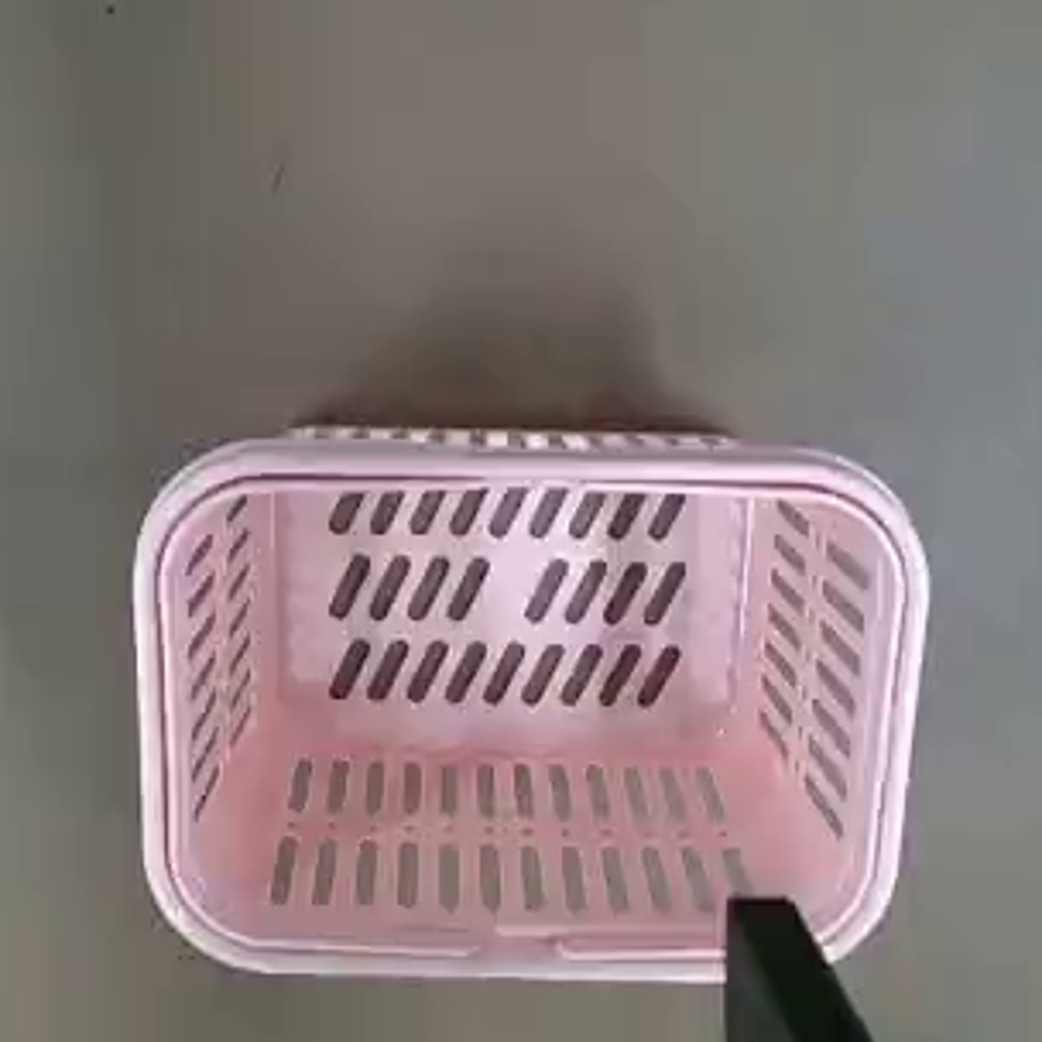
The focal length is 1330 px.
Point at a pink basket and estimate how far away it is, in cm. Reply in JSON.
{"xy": [505, 697], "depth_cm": 63.0}
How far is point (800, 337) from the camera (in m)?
0.587
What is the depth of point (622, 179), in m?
0.573
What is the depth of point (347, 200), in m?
0.578
